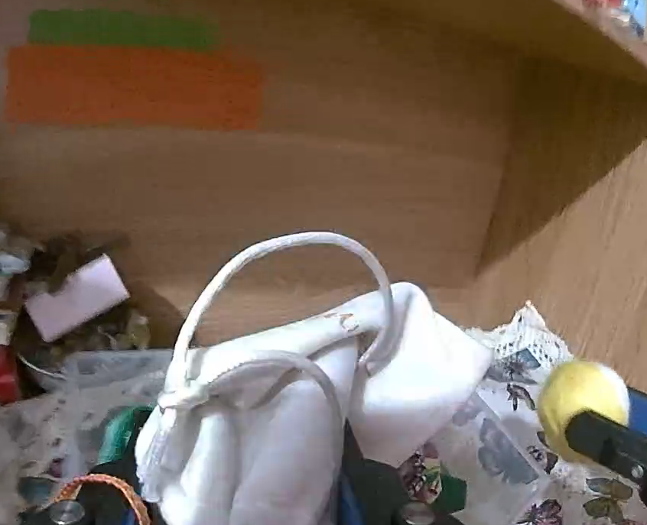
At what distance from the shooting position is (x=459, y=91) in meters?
0.473

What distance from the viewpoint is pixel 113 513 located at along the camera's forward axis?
72mm

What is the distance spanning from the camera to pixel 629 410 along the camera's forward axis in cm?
17.6

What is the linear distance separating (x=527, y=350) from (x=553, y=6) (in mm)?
381

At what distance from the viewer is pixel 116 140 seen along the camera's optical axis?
1.122 ft

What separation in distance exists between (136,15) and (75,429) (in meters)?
0.315

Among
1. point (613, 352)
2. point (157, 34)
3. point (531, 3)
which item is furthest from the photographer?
point (613, 352)

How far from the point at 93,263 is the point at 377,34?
322 millimetres

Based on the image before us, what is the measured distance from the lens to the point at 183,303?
0.428 m

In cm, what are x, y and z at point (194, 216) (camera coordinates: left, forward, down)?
(11.2, 40.0, -4.1)

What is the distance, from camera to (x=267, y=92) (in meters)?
0.385

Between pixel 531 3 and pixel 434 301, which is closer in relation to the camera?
pixel 531 3

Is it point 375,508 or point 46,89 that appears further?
point 46,89

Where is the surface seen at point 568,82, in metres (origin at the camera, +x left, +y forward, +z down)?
(-0.281, 0.449, -0.204)

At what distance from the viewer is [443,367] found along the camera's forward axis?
128mm

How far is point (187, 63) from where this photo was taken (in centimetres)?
34.3

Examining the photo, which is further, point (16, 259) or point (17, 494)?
point (16, 259)

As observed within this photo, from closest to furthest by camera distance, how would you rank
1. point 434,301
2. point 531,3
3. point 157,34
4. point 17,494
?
point 17,494
point 531,3
point 157,34
point 434,301

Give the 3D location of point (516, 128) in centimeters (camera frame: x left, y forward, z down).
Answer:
(-23.9, 52.4, -16.5)

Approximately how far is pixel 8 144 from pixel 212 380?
32.6cm

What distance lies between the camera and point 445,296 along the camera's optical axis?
594mm

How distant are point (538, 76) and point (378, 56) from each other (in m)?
0.213

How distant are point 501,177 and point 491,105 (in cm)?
9.4
